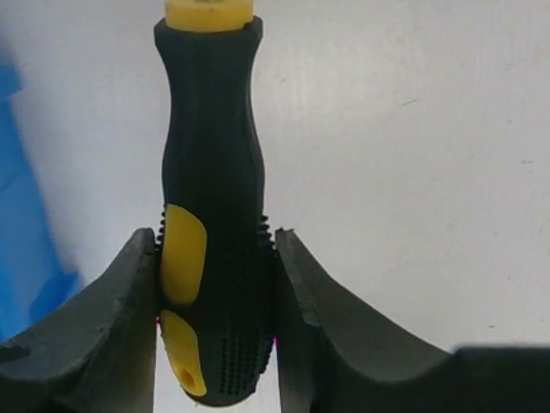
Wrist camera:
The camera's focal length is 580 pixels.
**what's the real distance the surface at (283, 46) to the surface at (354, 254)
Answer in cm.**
Roughly 14.5 centimeters

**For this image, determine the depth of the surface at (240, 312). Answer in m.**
Roughly 0.131 meters

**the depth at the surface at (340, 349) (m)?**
Roughly 0.074 meters

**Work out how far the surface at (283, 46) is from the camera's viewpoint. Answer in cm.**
Roughly 34.0 centimeters

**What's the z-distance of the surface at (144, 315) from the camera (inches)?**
Roughly 3.6 inches

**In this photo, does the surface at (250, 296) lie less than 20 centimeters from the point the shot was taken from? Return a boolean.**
True

